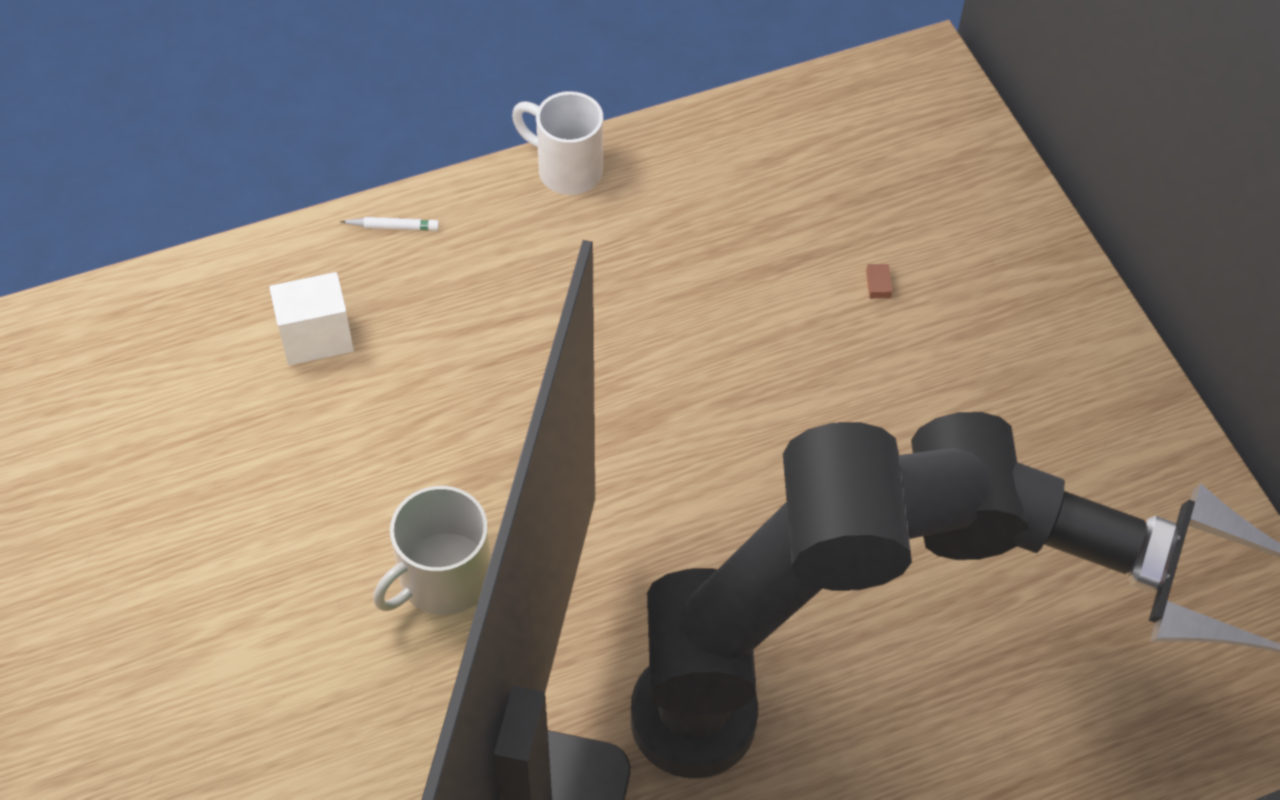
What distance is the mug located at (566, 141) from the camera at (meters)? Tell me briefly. I'd estimate 1.93 metres.
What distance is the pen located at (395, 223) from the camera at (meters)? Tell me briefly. I'd estimate 1.96 metres.
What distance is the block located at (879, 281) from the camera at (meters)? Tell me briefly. I'd estimate 1.93 metres.
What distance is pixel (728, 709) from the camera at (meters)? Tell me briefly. I'd estimate 1.54 metres.
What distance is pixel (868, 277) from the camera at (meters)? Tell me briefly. I'd estimate 1.93 metres.
